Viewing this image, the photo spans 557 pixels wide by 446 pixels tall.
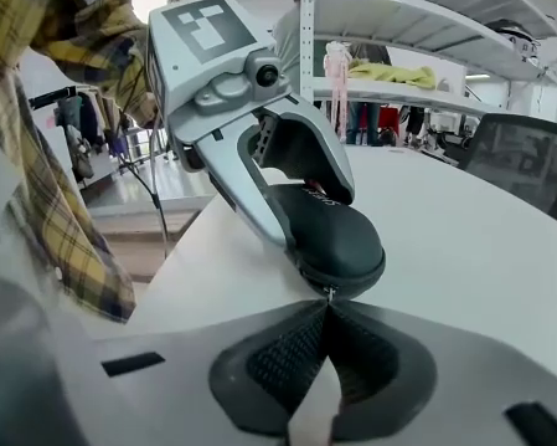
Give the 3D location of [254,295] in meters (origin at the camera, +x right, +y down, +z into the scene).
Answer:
(-0.022, 0.062, 0.162)

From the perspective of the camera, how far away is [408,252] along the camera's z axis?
16.7cm

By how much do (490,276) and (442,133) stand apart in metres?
1.442

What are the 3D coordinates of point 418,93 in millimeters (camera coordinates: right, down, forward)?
(576, -565, 545)

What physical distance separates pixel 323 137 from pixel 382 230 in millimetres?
137

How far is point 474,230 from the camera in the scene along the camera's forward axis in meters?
0.163

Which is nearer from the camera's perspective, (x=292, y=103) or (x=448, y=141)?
(x=292, y=103)

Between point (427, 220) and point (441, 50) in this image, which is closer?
point (427, 220)

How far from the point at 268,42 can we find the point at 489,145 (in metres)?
0.886

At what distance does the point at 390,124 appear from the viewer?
2.475 metres

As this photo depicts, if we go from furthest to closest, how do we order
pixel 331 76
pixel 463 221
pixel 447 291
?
1. pixel 331 76
2. pixel 463 221
3. pixel 447 291

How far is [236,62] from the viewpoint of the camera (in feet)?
0.349

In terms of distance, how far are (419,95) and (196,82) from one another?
2.997ft

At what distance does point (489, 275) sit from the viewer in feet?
0.360

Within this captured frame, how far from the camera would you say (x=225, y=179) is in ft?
0.398

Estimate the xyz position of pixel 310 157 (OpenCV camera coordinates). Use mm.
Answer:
(29, -62, 167)

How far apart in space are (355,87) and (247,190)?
0.778 meters

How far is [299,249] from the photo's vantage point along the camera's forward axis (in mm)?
126

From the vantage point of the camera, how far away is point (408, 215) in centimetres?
22.2

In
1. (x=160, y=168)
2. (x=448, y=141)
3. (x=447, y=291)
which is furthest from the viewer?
(x=160, y=168)

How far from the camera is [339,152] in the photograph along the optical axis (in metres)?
0.150

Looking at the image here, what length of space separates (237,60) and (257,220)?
0.364 feet

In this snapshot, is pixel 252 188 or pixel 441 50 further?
pixel 441 50
